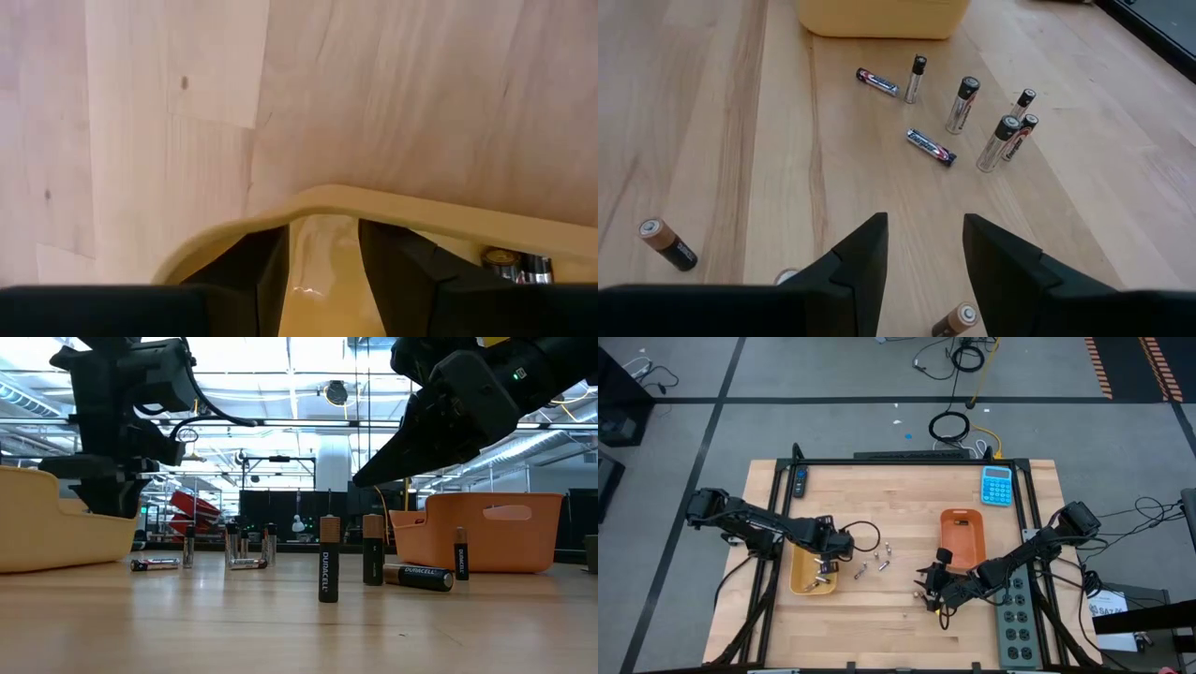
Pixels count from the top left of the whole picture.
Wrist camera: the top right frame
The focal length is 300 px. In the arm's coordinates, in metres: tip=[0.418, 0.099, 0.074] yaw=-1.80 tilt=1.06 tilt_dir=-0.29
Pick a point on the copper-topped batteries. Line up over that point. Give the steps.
Copper-topped batteries: pixel (668, 244)
Going straight down, the gripper lands at: (903, 293)
Gap right in the image ~ -0.112 m
Gap up in the image ~ 0.006 m
Image right, in the arm's axes = (cos(yaw), sin(yaw)) = (cos(-1.80), sin(-1.80)) = (-0.227, -0.974)
Image up, in the arm's axes = (-sin(yaw), cos(yaw)) = (0.974, -0.227)
Move = gap right * image right + gap up * image up = -0.112 * (-0.227, -0.974) + 0.006 * (0.974, -0.227) = (0.031, 0.108) m
Target = tip + move = (0.418, 0.099) + (0.031, 0.108) = (0.449, 0.207) m
Distance to move = sqrt(0.031**2 + 0.108**2) = 0.112 m
Lined up to begin with (within 0.02 m)? 0.112 >= 0.02, so no
